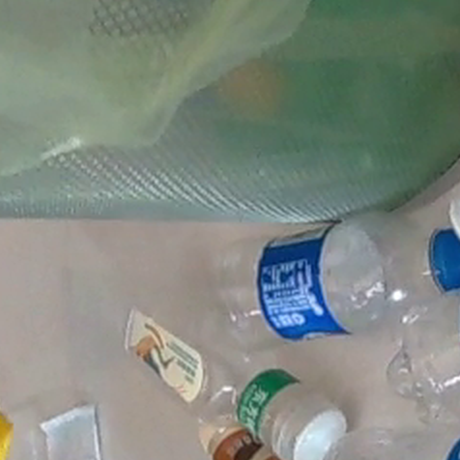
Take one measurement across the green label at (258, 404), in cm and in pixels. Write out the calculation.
Real size ≈ 3.7 cm
Opposite edges: (244, 427), (280, 369)
Apparent size = √((280 − 244)² + (427 − 369)²) = 68 px
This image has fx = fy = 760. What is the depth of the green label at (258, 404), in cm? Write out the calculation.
Depth = focal length × real size ÷ apparent size = 760 × 3.7 ÷ 68 = 41.4 cm
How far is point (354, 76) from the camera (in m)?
0.273
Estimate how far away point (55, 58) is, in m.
0.178
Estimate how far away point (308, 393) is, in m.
0.415
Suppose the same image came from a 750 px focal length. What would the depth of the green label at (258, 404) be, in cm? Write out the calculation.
Depth = focal length × real size ÷ apparent size = 750 × 3.7 ÷ 68 = 40.8 cm
